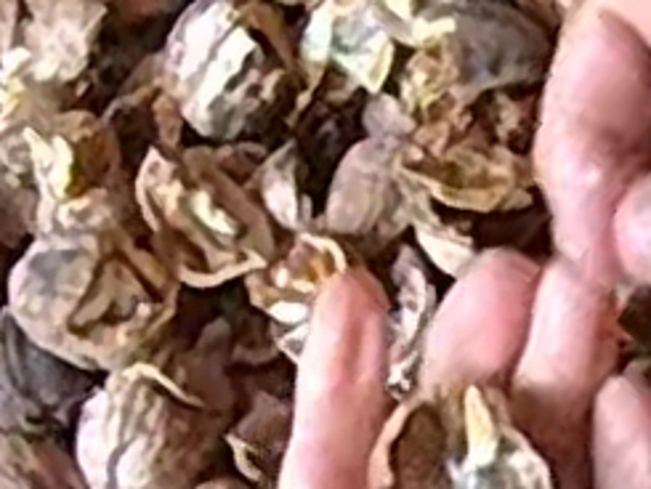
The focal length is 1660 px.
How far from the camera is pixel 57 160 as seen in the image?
0.363m

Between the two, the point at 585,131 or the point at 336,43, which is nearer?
the point at 585,131

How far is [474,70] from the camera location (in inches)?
13.31

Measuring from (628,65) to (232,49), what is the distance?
14.0 centimetres

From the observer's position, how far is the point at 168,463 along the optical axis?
1.111 feet

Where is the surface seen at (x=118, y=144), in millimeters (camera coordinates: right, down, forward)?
(-46, -22, 368)

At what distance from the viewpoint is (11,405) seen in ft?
1.184

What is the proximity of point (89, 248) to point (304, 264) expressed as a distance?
4.4 centimetres

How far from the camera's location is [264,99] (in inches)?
14.69

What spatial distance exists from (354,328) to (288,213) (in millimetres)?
65

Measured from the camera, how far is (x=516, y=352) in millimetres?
291

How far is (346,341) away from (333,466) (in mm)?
22

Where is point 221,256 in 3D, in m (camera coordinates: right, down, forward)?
(-0.022, 0.003, 0.350)

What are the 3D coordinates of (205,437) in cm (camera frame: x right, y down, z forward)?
(-2.5, 4.0, 34.4)

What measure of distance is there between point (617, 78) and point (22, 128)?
0.549ft

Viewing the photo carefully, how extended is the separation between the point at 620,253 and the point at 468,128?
107mm

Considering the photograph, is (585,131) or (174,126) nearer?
(585,131)

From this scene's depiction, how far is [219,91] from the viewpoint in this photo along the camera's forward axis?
1.218 feet

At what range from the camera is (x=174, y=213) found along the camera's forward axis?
35.1 cm

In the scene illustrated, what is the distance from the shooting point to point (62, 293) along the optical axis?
33.2cm
